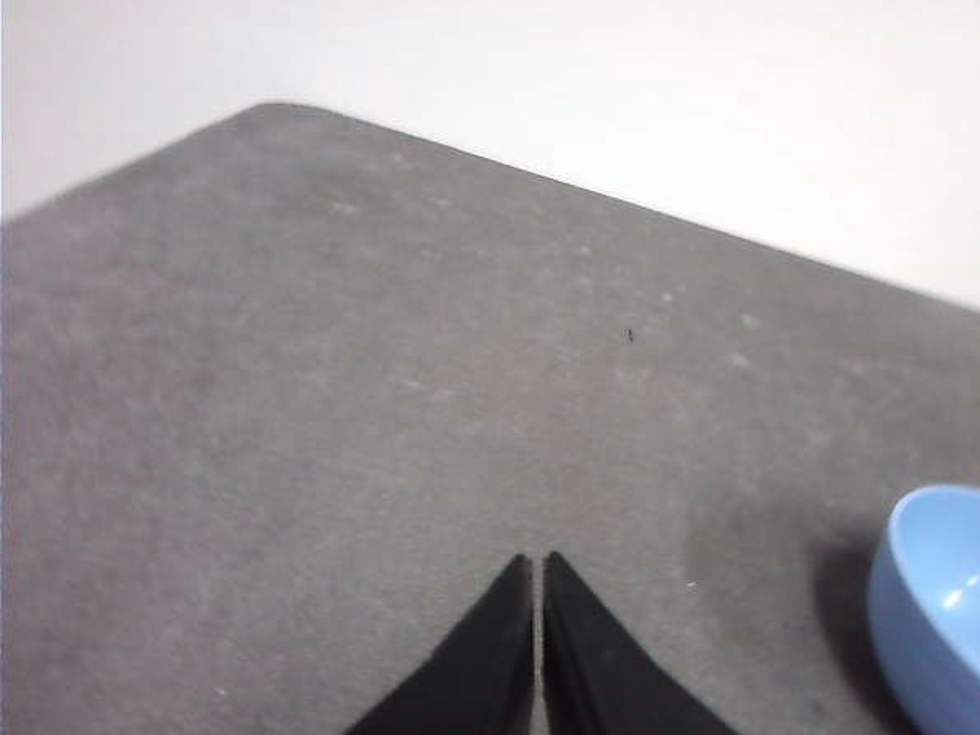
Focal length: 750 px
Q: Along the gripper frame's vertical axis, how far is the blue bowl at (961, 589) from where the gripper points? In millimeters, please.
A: The gripper's vertical error to the blue bowl at (961, 589), expressed in its own frame, is 117 mm down.
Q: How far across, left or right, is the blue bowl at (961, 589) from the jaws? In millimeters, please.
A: Roughly 177 mm to the right for the blue bowl at (961, 589).
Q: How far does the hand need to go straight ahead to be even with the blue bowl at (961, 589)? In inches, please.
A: It's 6.5 in.
